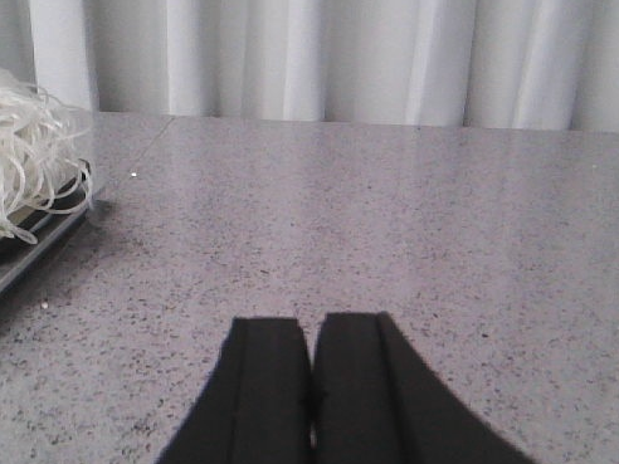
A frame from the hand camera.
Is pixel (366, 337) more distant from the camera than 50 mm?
Yes.
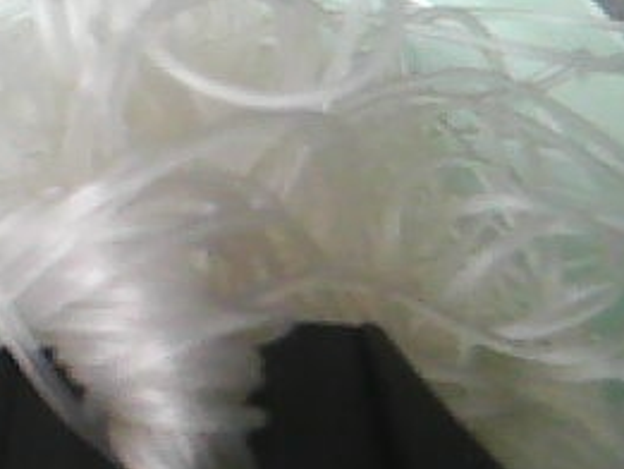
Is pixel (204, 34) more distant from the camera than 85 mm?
Yes.
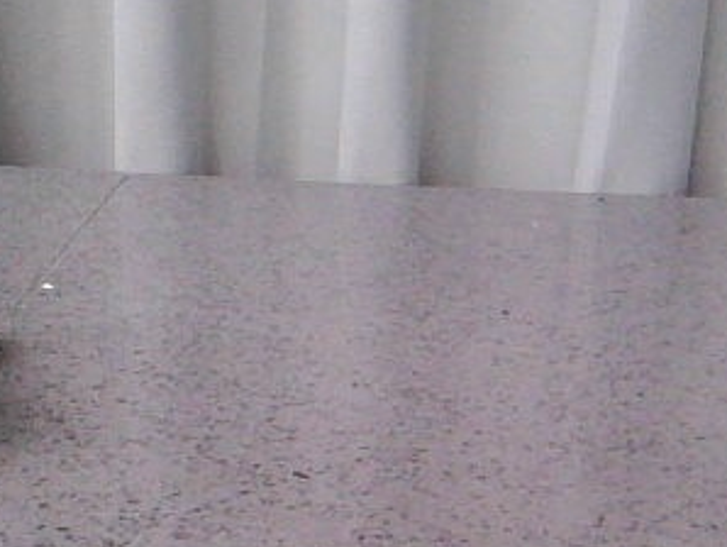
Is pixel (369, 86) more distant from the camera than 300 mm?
Yes.
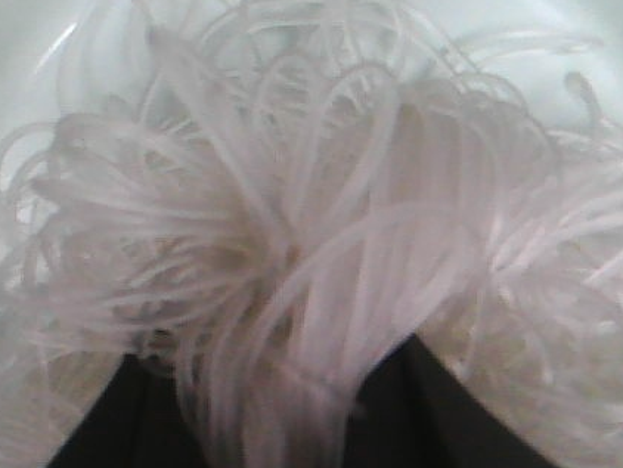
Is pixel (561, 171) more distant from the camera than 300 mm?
No.
